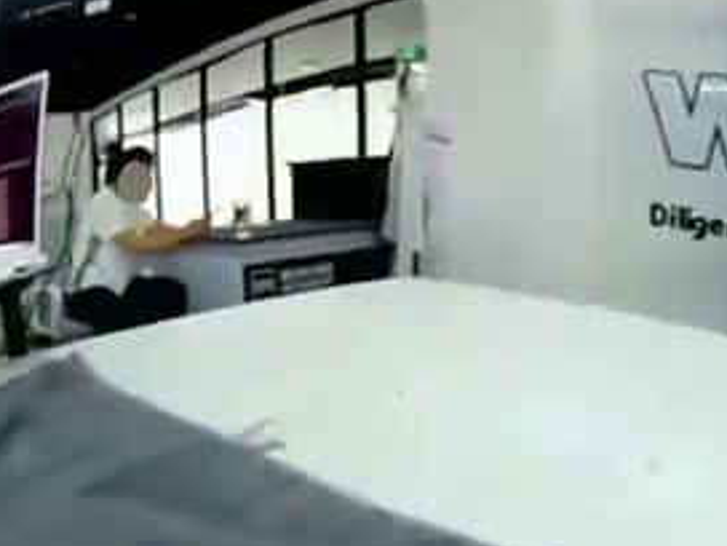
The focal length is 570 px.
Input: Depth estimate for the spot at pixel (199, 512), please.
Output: 28.7cm.
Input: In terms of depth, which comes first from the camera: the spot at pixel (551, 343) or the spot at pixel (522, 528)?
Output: The spot at pixel (522, 528).
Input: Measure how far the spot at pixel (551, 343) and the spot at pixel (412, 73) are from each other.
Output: 242.2cm.
